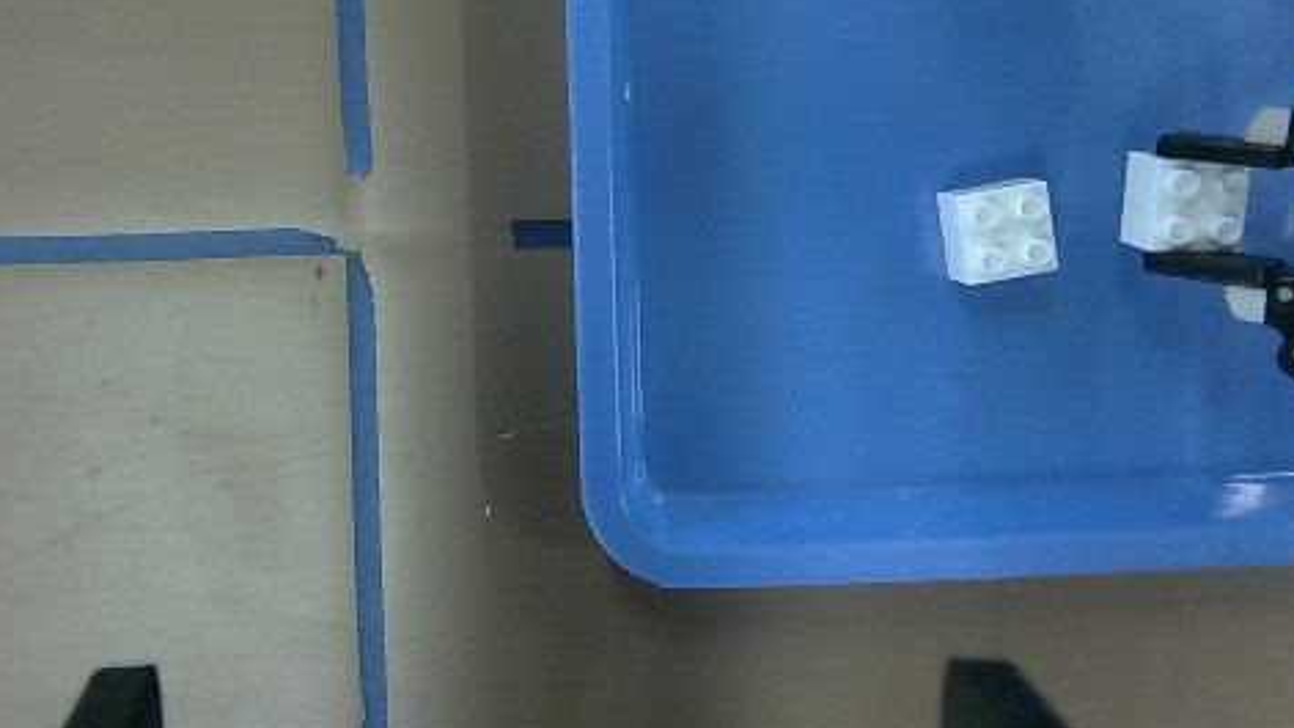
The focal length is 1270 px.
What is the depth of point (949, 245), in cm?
45.7
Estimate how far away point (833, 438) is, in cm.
47.1
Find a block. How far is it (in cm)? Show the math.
Position in the image: (998, 240)
Edges: (943, 240), (1051, 223)
Span in the image = √((1051 − 943)² + (240 − 223)²) = 109 px
True span ≈ 3.7 cm
Depth = focal length × true span ÷ span in the image = 1270 × 3.7 ÷ 109 = 43.1 cm
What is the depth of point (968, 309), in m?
0.467
